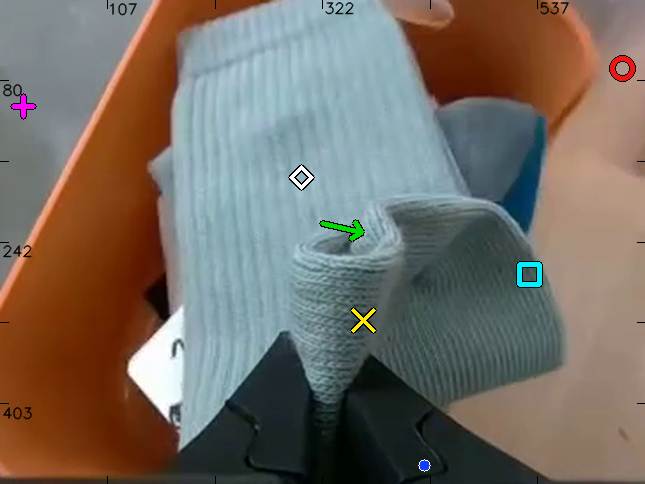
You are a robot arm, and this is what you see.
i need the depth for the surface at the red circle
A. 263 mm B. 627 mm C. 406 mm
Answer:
A
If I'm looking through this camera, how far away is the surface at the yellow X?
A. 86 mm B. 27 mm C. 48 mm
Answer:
A
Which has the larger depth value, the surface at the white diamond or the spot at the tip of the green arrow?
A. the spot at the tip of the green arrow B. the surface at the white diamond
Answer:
B
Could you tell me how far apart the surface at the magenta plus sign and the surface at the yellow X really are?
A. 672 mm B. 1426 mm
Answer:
B
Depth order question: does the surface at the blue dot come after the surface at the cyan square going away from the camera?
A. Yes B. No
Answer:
B
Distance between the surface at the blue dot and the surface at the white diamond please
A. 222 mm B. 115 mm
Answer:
B
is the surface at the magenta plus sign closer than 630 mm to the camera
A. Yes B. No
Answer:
B
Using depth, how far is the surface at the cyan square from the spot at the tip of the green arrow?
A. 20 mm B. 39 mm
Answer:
B
